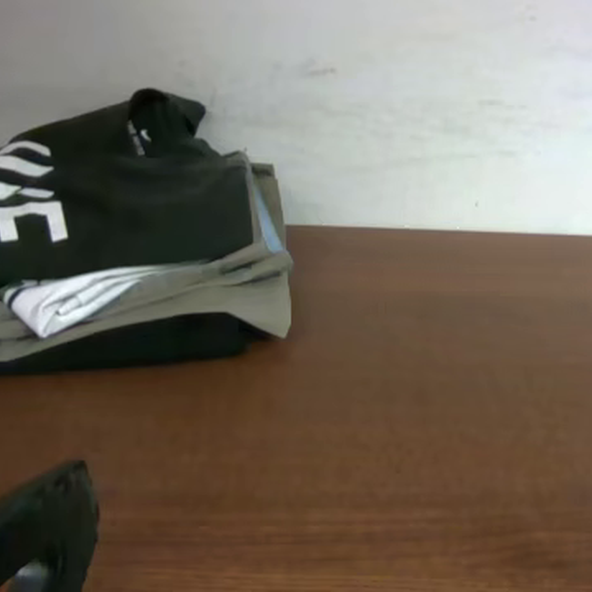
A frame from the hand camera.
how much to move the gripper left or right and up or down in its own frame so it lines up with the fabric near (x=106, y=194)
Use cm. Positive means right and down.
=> -20.1, 4.0
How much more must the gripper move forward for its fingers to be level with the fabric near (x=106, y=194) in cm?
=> 34.3
